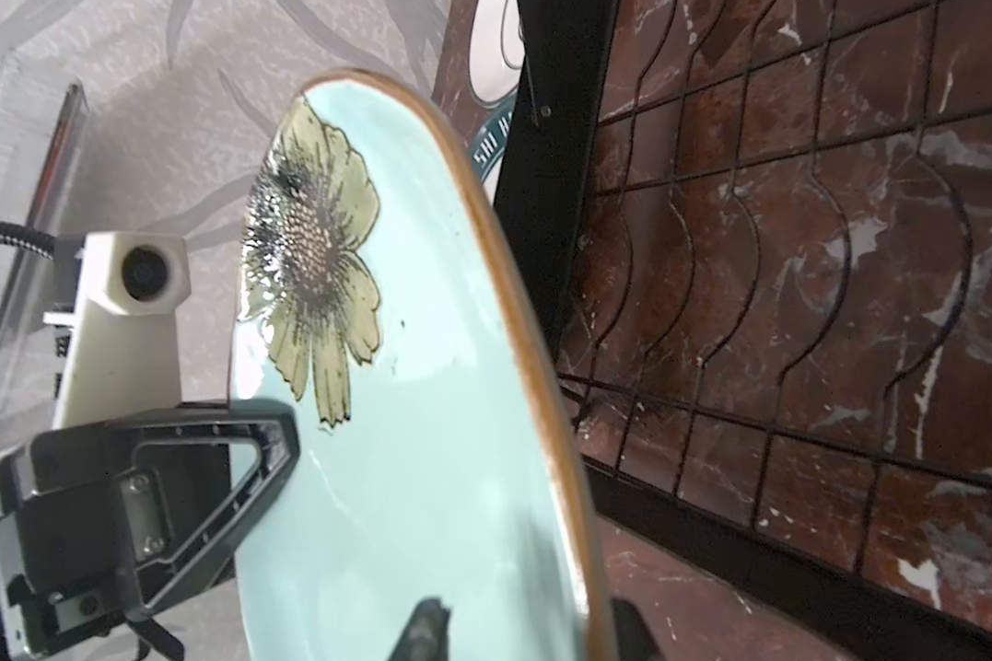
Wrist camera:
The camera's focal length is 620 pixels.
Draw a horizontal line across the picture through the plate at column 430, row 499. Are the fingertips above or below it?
In the picture, the fingertips are below the plate at column 430, row 499.
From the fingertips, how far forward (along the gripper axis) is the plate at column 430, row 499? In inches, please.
1.8 inches ahead.
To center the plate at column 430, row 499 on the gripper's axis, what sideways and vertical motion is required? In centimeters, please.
In the tool frame, pointing the fingers straight at the plate at column 430, row 499 calls for a shift of 2.1 centimeters left and 2.2 centimeters down.
